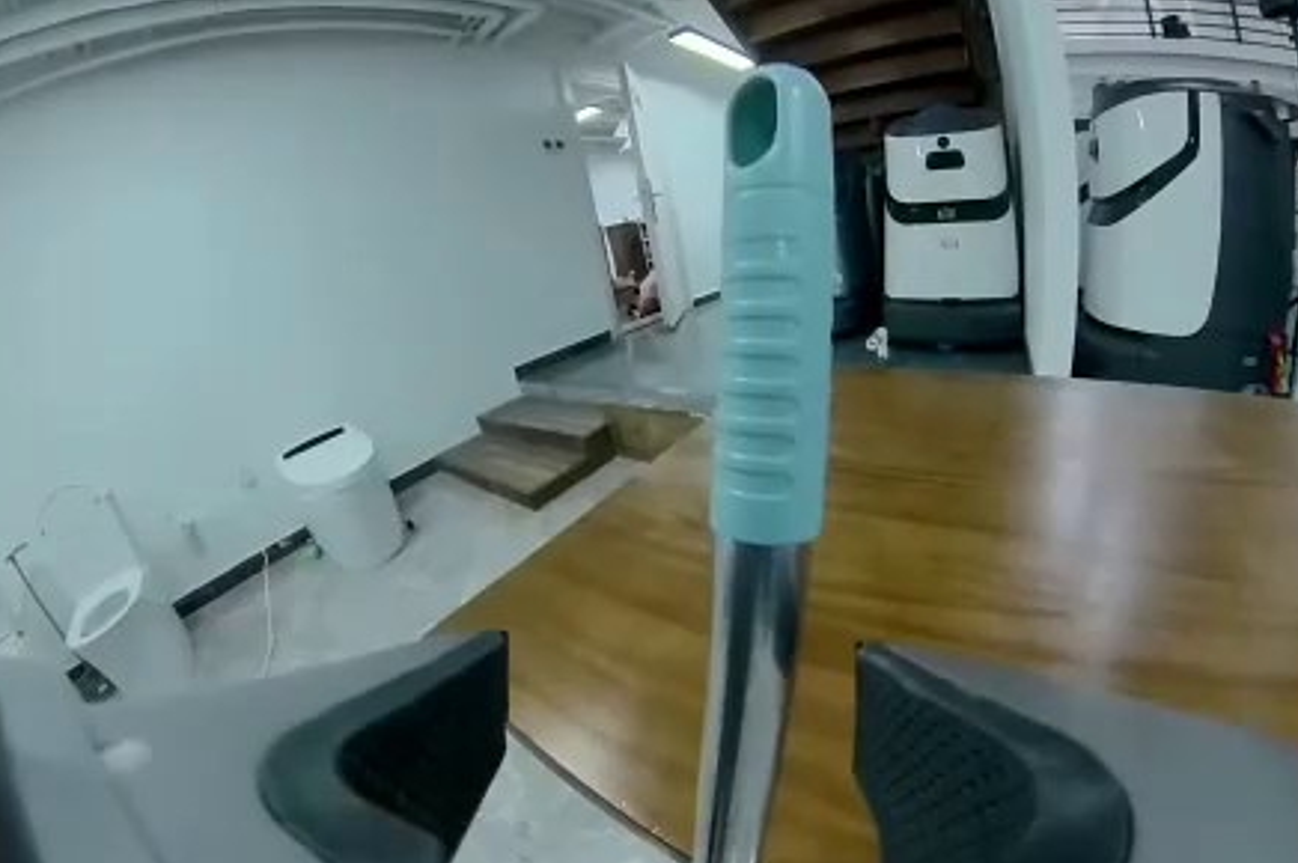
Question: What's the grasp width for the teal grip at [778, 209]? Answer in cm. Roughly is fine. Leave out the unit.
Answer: 2

